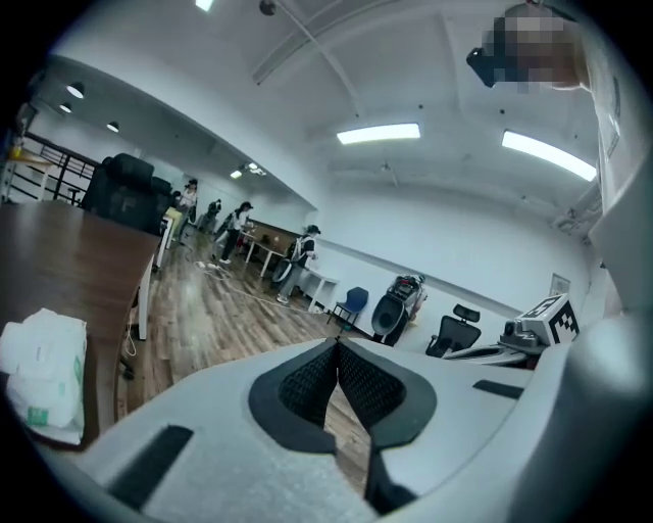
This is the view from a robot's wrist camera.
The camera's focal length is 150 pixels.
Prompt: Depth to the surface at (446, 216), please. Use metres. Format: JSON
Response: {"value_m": 2.34}

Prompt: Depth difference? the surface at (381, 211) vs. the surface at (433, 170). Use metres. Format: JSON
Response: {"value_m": 0.78}

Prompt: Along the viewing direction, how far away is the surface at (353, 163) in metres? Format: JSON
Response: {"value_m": 3.14}

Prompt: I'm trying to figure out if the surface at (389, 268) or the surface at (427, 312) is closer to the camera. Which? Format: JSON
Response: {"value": "surface at (427, 312)"}

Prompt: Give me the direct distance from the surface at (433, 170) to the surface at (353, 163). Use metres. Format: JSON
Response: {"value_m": 1.71}

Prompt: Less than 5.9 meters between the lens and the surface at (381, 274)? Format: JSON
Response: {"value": true}

